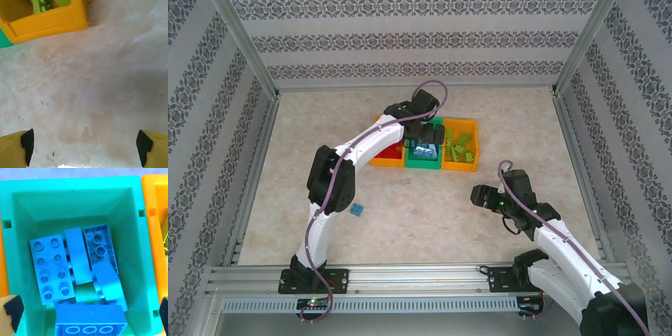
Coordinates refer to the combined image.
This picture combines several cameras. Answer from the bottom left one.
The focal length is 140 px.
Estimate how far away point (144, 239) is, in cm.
12.2
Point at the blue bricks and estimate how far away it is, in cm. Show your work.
Location: (51, 268)
Edge pixels: (45, 237), (58, 300)
Span in pixels = sqrt((58 - 45)^2 + (300 - 237)^2) = 64 px
True span: about 6.2 cm
Depth = focal length * true span / span in pixels = 140 * 6.2 / 64 = 13.6 cm
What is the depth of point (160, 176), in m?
0.126
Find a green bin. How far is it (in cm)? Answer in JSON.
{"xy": [70, 183], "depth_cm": 11.6}
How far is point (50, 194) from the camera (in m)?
0.119
